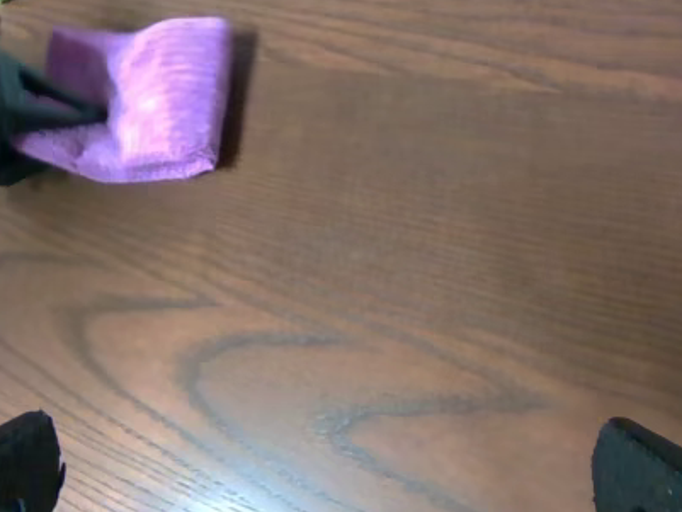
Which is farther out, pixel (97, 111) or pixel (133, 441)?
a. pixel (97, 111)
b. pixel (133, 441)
a
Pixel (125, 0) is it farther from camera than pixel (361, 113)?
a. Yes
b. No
a
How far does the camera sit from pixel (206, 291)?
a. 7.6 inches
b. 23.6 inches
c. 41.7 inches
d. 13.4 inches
d
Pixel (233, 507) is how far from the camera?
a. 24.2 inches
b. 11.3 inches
b
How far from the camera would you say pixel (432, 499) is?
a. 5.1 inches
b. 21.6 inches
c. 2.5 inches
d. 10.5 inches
d
